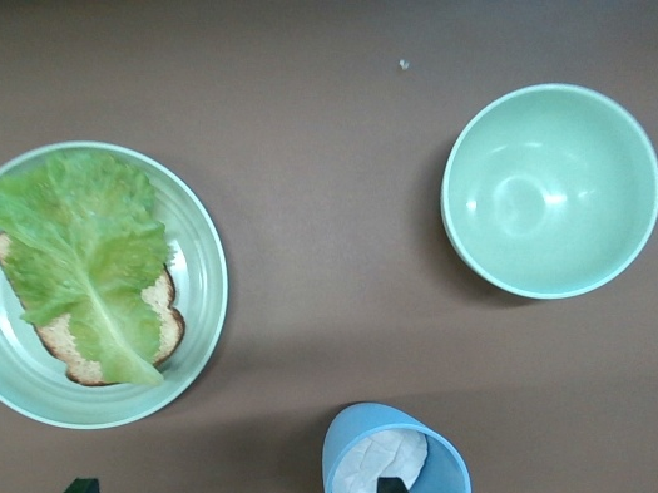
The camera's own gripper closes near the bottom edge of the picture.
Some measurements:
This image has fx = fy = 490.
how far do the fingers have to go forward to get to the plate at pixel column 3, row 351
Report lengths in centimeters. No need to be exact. 18 cm
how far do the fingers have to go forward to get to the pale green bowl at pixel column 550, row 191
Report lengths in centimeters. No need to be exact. 19 cm
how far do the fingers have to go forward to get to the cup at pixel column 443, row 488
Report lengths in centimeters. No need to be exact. 12 cm
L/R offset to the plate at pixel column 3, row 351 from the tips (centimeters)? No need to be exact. 18 cm left
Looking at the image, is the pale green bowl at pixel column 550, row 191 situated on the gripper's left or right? Right
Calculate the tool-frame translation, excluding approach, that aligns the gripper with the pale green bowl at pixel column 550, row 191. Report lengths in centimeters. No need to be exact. 21 cm right and 13 cm up
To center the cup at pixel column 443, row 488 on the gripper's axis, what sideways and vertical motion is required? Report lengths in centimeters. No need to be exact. 11 cm right and 6 cm down
